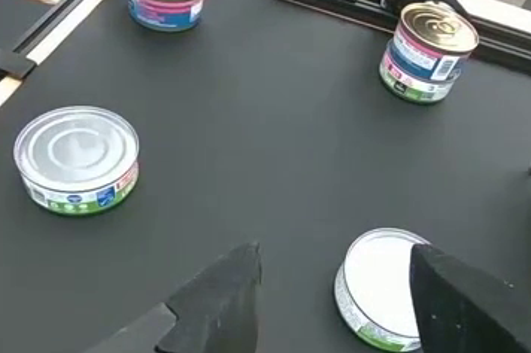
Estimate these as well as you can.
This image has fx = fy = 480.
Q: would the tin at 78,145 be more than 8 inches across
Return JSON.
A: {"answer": false}
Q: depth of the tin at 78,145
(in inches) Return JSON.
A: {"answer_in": 14.1}
